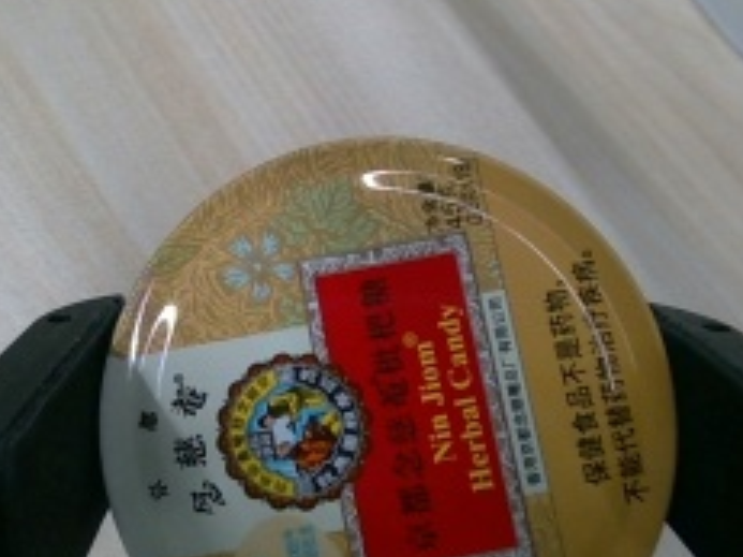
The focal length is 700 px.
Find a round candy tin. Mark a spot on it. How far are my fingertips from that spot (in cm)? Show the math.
Where the fingertips would meet: at (359, 340), depth ≈ 11.2 cm
Round candy tin: at (387, 410), depth ≈ 7.9 cm
Forward = object depth − fingertip depth = 7.9 − 11.2 = -3.3 cm
Right of the fingertips ≈ 0.1 cm
Down from the fingertips ≈ 0.6 cm
Distance = √(forward² + right² + down²) = √((-3.3)² + 0.1² + 0.6²) = 3.4 cm
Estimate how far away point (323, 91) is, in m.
0.147
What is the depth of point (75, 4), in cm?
14.9
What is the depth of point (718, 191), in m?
0.144
